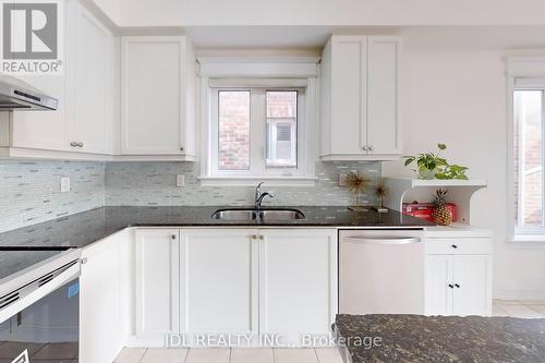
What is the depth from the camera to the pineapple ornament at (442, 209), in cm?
238.1
